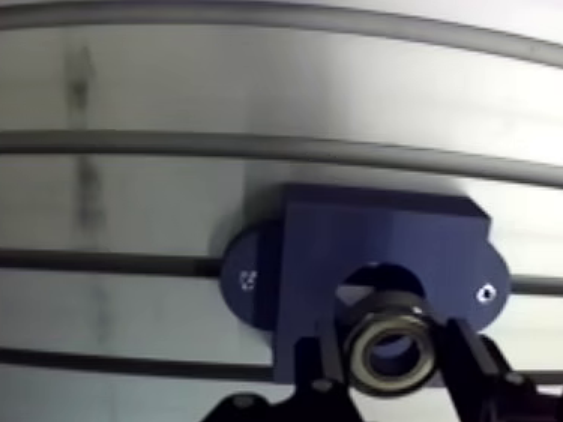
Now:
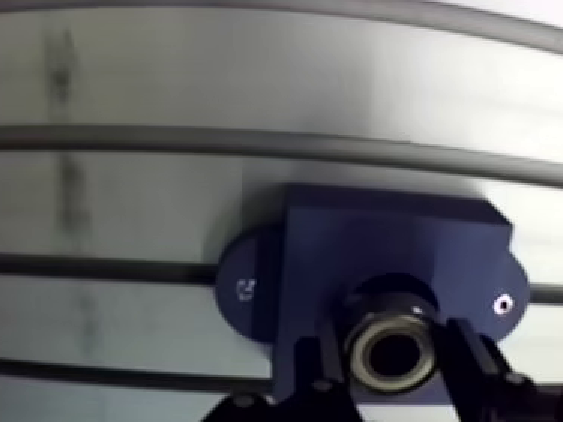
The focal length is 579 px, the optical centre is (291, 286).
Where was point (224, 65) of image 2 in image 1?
[227, 76]
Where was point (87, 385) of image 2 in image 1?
[100, 373]
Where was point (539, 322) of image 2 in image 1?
[521, 311]
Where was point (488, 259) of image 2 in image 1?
[470, 250]
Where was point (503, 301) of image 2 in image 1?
[486, 290]
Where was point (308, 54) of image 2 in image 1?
[303, 66]
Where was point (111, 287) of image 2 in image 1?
[124, 280]
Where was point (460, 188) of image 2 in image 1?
[444, 186]
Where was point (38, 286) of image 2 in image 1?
[56, 279]
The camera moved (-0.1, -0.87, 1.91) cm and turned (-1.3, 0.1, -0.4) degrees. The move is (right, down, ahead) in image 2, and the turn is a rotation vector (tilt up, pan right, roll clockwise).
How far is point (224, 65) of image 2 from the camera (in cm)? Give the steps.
In image 1: (227, 76)
Lens distortion: too large to triangulate
Estimated depth ≈ 17.5 cm
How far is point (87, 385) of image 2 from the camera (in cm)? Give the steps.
In image 1: (100, 373)
Lens distortion: too large to triangulate
Estimated depth ≈ 23.2 cm
